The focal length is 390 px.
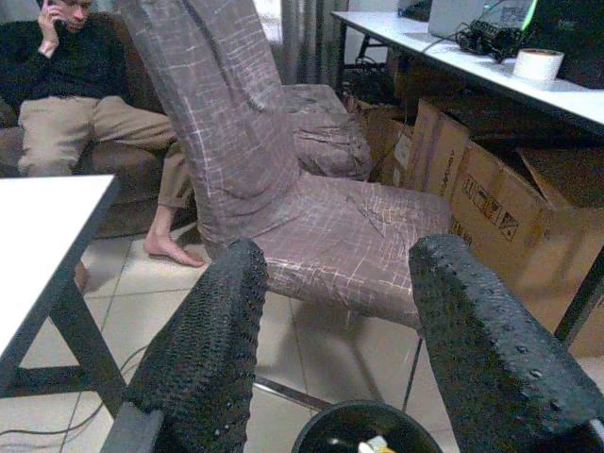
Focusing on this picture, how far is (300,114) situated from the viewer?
1.301 m

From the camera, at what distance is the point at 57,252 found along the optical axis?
318mm

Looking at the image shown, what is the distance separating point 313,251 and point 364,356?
1.408ft

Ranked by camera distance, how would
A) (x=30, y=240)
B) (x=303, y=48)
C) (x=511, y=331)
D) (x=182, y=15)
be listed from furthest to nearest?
1. (x=303, y=48)
2. (x=182, y=15)
3. (x=30, y=240)
4. (x=511, y=331)

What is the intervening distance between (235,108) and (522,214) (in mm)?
622

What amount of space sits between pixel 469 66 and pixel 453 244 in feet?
2.956

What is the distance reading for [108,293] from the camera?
1143 millimetres

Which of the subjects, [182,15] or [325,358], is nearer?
[182,15]

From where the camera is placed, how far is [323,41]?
1788mm

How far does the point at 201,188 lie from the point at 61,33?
94.3 cm

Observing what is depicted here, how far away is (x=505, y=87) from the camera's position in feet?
2.376

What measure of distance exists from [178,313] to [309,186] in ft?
2.878

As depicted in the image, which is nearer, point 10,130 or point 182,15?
point 182,15

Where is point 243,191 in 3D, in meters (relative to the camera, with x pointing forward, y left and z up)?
(0.769, 0.123, 0.069)

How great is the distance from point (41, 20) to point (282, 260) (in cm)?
105.5

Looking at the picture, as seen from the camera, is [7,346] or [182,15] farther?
[182,15]

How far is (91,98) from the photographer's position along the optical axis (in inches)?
47.82

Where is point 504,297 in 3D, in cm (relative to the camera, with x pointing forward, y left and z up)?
(7.0, -3.7, -1.3)

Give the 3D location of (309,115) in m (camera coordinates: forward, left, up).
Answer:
(1.294, -0.012, 0.370)

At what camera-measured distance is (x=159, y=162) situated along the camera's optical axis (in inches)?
47.99

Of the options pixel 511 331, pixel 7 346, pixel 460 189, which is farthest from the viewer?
pixel 460 189

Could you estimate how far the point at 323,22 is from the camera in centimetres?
175.1

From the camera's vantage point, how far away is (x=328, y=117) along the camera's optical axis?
4.205 feet
